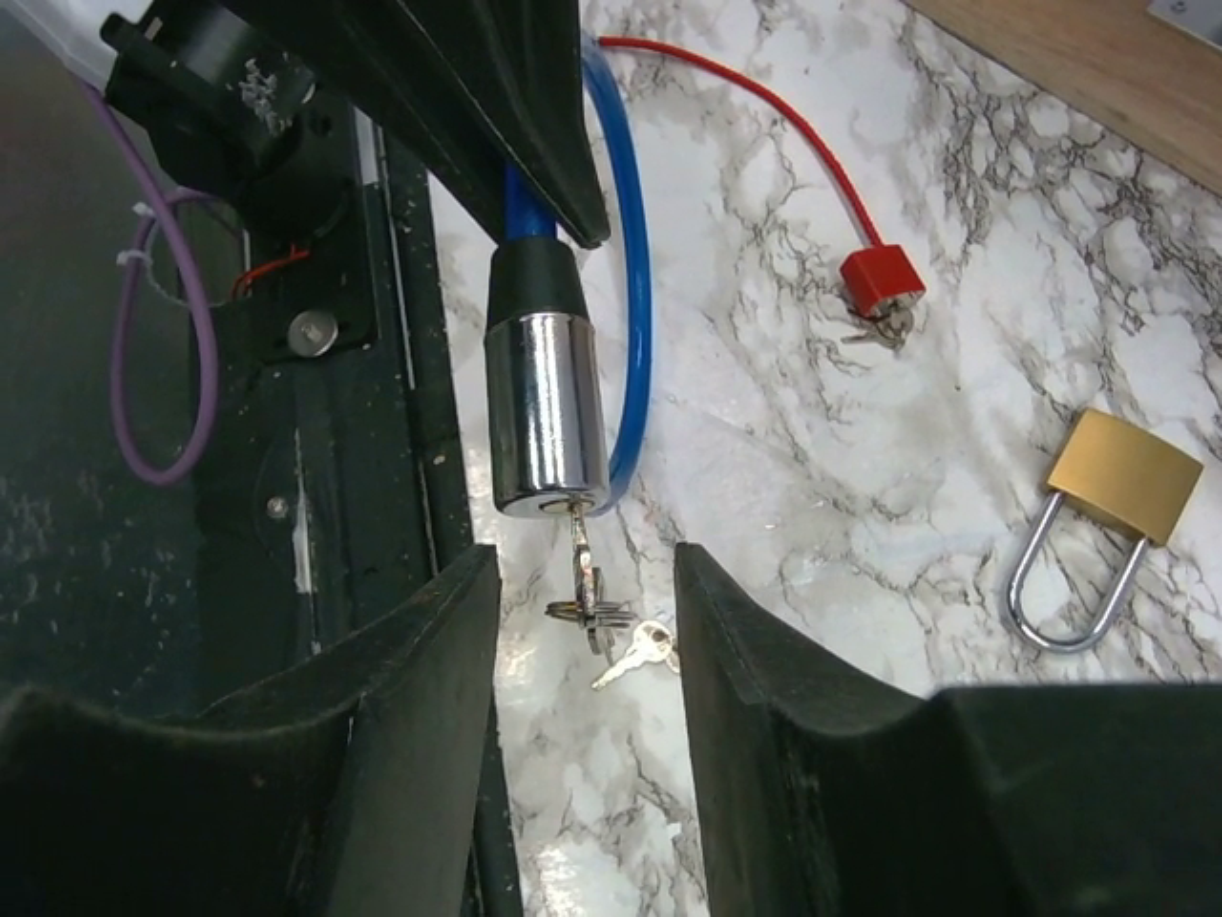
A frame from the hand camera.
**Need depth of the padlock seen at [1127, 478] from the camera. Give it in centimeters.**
34.3 centimeters

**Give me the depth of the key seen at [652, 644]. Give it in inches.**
14.1 inches

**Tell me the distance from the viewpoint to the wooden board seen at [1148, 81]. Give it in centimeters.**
40.6 centimeters

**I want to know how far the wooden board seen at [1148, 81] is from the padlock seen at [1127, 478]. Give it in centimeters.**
23.2 centimeters

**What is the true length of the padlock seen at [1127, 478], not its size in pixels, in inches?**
4.5 inches

